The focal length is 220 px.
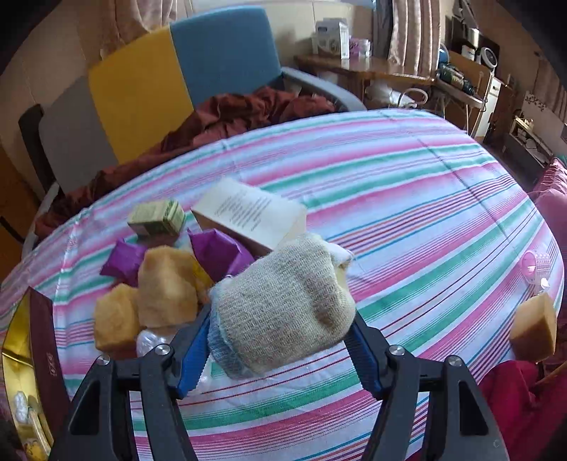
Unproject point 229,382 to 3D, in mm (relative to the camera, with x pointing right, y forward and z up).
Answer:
(-45, 168, -123)

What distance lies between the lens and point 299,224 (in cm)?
19.9

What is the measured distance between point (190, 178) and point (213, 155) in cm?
6.7

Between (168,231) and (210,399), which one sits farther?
(168,231)

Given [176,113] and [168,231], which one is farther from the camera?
[176,113]

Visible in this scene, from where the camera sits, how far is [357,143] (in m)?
0.337

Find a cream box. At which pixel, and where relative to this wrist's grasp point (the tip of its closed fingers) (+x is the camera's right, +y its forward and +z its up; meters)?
[248,213], offset (-0.030, 0.077, 0.069)

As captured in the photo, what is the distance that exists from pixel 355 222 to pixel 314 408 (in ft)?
0.671

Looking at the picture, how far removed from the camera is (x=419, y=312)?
17.9cm

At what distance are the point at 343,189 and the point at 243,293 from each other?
0.767 ft

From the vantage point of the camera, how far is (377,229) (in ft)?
0.787

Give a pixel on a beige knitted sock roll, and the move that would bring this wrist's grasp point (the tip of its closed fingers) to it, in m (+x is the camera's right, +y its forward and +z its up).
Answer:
(284,309), offset (0.001, -0.041, 0.011)

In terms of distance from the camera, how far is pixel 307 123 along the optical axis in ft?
1.279

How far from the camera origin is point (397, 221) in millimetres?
242

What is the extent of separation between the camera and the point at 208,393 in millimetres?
163

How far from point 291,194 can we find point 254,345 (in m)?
0.230

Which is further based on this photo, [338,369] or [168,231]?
[168,231]

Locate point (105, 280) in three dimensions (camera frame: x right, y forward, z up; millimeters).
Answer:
(-255, 243, -49)

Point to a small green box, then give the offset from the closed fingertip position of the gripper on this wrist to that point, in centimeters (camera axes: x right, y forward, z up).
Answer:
[158, 218], offset (-15.1, 11.1, 7.2)

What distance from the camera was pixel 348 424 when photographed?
0.443ft
